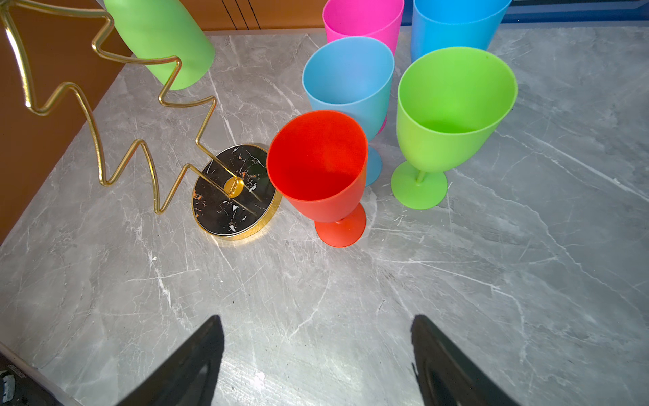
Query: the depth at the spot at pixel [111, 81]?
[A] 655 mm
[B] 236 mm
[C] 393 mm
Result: A
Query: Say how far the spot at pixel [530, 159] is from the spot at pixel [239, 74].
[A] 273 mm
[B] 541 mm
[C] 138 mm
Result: B
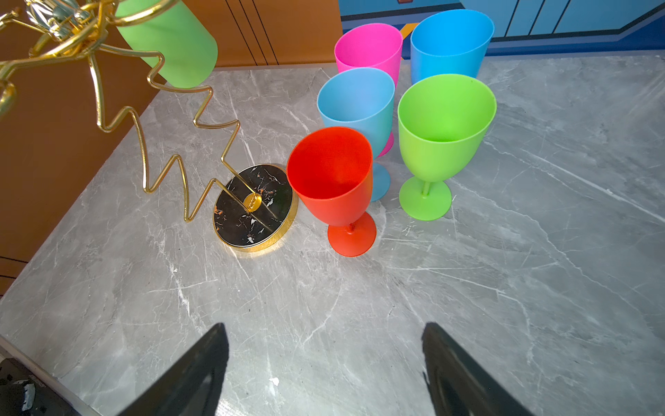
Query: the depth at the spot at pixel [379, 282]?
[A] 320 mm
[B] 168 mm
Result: A
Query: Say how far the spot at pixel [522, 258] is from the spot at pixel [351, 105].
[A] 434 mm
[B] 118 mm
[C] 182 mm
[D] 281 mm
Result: D
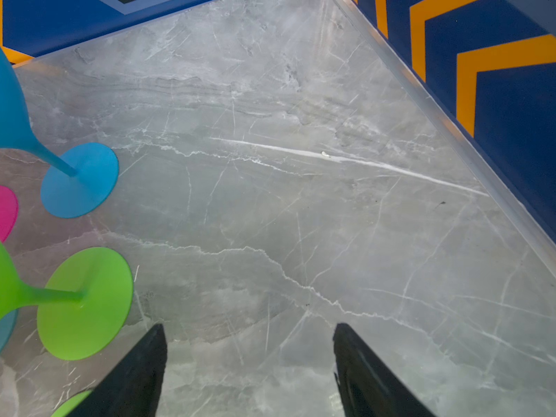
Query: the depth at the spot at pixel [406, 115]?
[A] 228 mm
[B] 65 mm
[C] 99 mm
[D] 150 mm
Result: A
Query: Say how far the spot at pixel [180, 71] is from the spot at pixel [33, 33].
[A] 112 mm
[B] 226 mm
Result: B
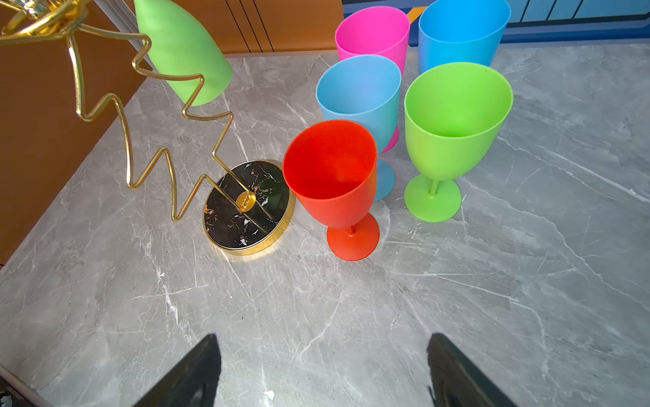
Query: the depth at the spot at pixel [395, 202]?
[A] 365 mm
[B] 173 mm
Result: A
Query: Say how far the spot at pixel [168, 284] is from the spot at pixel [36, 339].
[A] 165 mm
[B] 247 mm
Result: B
